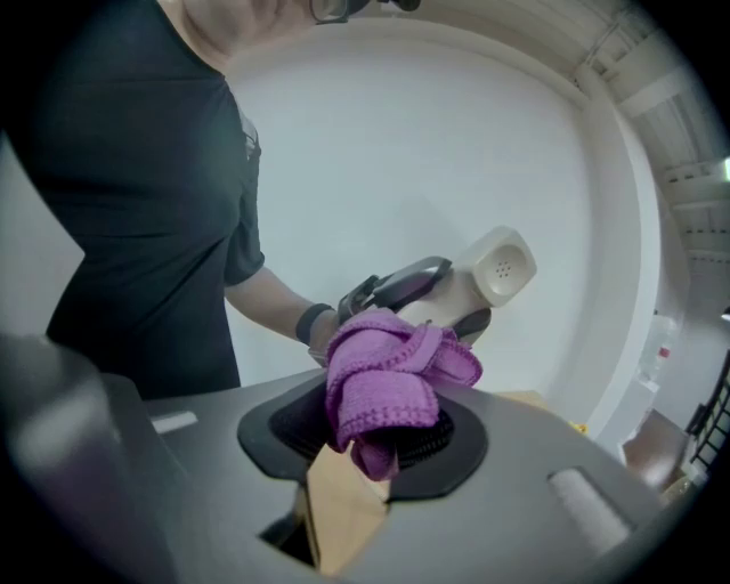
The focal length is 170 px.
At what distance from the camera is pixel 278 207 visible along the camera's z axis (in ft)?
1.875

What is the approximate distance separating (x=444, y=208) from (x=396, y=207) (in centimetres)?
17.0

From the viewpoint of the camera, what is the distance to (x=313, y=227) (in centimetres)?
58.0

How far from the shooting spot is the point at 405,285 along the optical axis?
13.9 cm

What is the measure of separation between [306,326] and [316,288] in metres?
0.350

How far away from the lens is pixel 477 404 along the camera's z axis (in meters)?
0.057

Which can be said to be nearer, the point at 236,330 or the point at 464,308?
the point at 464,308

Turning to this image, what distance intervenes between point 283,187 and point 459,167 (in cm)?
64.9

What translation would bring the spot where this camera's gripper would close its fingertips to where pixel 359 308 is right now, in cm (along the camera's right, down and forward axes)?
(0.0, -3.0, 8.9)

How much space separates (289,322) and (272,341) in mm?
526

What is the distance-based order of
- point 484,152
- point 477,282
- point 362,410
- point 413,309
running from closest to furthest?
point 362,410, point 477,282, point 413,309, point 484,152

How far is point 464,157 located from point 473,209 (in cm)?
19.9

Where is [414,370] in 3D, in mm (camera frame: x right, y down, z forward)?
(24, 40, 77)

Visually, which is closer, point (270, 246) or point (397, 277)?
point (397, 277)

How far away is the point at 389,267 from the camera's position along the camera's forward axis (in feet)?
1.938

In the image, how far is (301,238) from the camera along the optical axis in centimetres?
59.1

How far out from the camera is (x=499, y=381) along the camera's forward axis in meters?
0.649

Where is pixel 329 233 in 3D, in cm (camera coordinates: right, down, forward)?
(-12.9, -19.4, 58.1)

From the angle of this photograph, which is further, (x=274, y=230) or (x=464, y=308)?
(x=274, y=230)

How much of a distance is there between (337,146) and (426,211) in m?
0.392

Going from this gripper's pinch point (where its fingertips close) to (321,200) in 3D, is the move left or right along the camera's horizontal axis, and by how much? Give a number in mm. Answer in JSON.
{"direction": "left", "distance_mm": 150}

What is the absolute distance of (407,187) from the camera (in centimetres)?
53.2

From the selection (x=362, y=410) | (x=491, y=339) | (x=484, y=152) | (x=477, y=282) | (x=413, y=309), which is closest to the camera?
(x=362, y=410)

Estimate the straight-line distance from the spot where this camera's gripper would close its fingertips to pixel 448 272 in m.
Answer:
0.096

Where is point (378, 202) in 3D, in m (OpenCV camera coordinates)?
(0.042, -0.293, 0.549)

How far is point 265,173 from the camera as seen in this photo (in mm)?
541

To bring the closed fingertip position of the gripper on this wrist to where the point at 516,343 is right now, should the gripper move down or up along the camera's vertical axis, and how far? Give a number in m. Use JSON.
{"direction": "down", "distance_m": 0.198}
